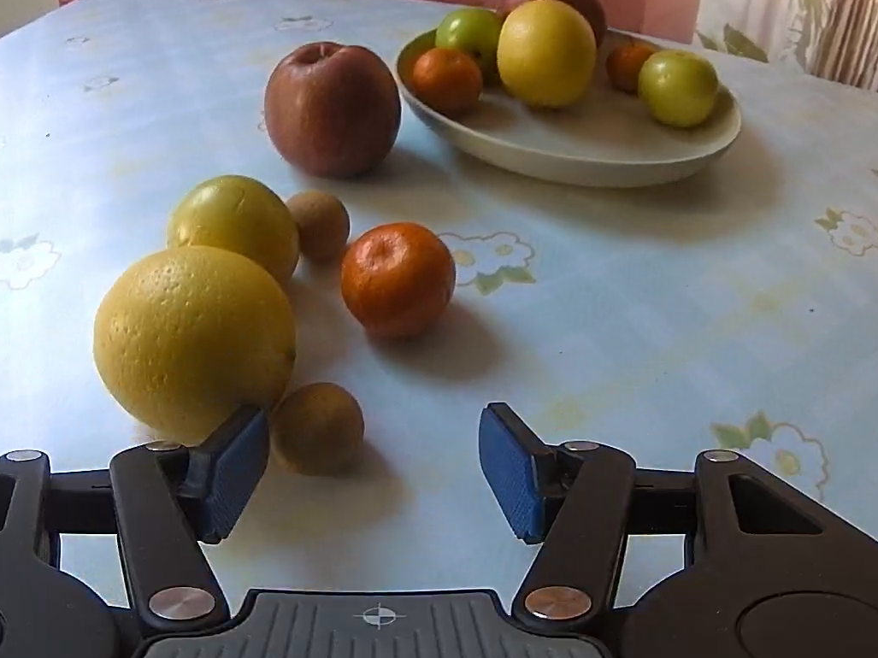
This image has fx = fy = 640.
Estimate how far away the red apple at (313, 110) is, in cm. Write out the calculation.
Physical span ≈ 6.2 cm
Endpoints: (264, 110), (400, 110)
Span in pixels = 400 − 264 = 136 px
Distance from the camera = focal length × physical span ÷ span in pixels = 640 × 6.2 ÷ 136 = 29.2 cm
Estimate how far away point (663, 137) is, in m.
0.323
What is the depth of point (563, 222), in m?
0.270
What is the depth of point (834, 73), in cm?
51.6
